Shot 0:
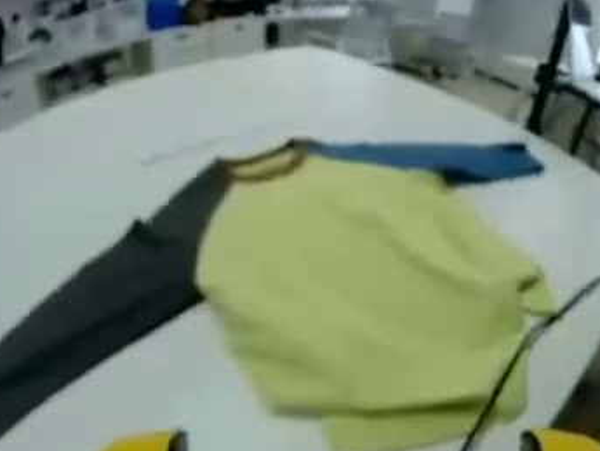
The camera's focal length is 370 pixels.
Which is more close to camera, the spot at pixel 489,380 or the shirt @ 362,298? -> The spot at pixel 489,380, it seems.
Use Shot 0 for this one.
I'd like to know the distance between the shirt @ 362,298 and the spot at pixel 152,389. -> Around 7.4 inches, point to point.
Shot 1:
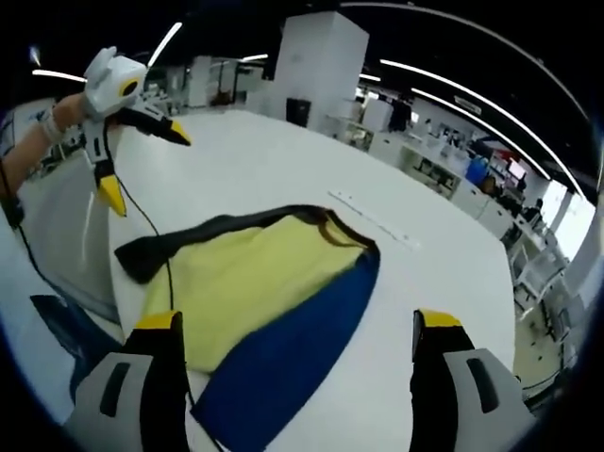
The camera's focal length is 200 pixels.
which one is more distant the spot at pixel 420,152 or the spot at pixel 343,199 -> It would be the spot at pixel 420,152.
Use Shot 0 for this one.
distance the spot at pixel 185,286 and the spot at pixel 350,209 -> Somewhere around 7.8 inches.
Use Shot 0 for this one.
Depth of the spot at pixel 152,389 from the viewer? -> About 9.5 inches from the camera.
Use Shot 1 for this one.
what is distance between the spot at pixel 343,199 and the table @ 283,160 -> Around 11.8 inches.
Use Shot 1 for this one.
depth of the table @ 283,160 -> About 28.3 inches.
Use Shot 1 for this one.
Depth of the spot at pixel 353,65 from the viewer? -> Its depth is about 94.6 inches.
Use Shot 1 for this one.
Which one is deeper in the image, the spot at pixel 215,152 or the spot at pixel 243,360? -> Farther: the spot at pixel 215,152
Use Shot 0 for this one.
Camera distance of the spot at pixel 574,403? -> It's about 34.2 inches away.
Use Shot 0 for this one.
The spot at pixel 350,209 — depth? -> The spot at pixel 350,209 sits about 16.2 inches away.
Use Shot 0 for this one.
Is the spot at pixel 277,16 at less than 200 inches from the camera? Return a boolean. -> True
